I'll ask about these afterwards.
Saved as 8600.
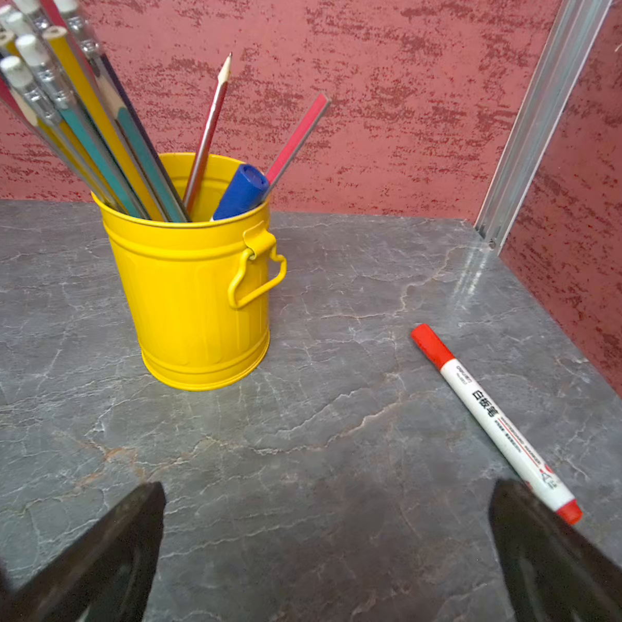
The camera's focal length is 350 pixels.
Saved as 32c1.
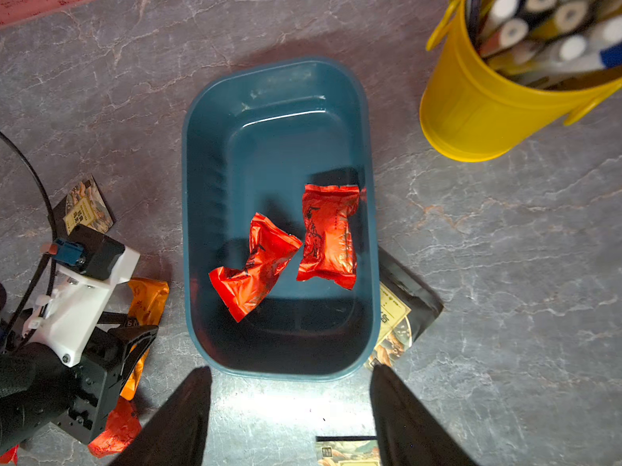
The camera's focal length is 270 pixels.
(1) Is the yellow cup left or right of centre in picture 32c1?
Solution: right
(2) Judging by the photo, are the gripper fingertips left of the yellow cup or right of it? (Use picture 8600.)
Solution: right
